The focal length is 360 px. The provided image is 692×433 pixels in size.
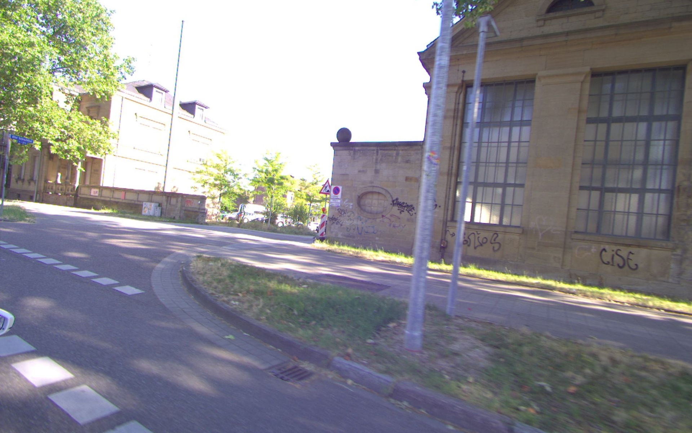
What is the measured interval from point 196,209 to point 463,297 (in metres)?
18.0

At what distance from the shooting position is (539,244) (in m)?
12.2

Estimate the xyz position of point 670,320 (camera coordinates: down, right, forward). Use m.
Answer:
(1.84, 6.54, 7.19)

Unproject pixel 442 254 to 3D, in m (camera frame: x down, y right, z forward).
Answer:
(1.07, 3.67, 13.71)

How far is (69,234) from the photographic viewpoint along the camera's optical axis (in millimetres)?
11354

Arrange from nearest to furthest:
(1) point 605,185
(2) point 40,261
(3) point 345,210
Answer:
(2) point 40,261
(1) point 605,185
(3) point 345,210

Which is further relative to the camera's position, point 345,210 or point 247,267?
point 345,210

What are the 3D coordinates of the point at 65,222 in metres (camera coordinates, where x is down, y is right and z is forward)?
(-0.17, -12.12, 15.29)

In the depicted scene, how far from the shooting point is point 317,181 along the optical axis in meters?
32.5

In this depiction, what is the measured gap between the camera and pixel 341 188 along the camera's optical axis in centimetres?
1630

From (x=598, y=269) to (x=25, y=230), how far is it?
18330mm

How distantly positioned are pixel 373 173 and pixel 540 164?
6.42 meters

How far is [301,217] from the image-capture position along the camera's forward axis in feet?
103

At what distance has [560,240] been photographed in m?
11.9

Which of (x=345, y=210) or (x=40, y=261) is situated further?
(x=345, y=210)

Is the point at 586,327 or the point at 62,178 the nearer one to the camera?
the point at 586,327

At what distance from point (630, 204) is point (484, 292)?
6.94m

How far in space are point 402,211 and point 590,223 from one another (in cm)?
657

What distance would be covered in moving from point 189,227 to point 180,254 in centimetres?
936

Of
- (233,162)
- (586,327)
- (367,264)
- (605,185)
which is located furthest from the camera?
(233,162)

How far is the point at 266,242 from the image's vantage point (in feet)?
45.3

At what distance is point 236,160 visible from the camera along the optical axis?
31.3 metres

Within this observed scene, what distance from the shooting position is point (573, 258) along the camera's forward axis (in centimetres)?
1176
